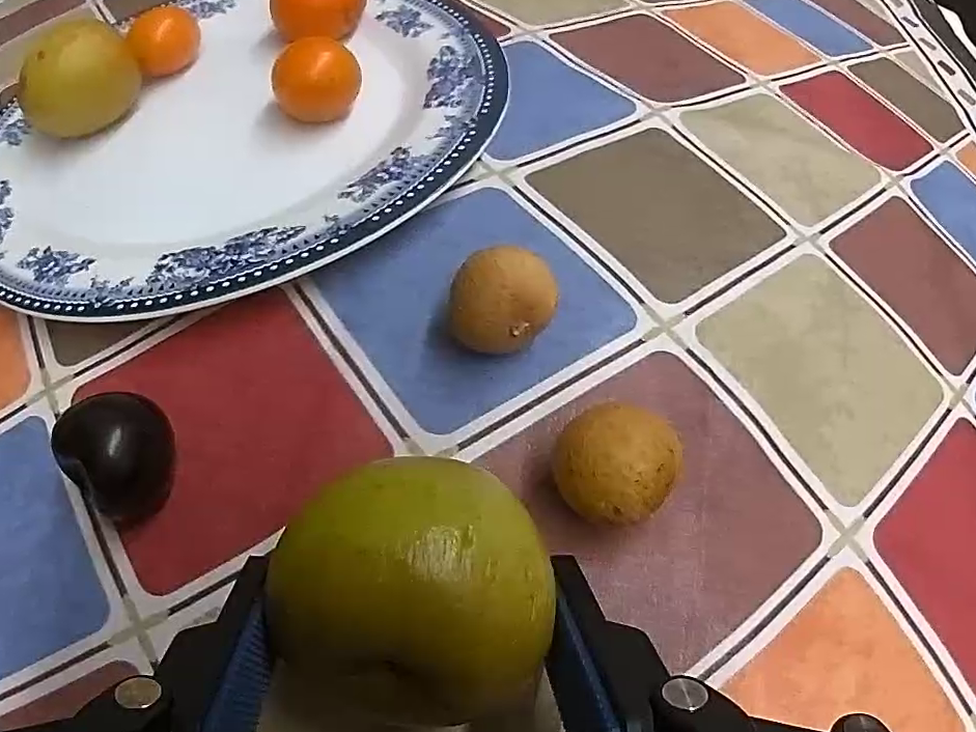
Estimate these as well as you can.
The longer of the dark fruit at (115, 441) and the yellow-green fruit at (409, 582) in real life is the yellow-green fruit.
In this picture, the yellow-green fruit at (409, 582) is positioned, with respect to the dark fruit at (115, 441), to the right.
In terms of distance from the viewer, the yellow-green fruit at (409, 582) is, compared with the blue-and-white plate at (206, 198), closer.
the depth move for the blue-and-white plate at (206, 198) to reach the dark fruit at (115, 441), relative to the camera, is closer
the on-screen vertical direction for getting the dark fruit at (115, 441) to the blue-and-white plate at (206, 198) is up
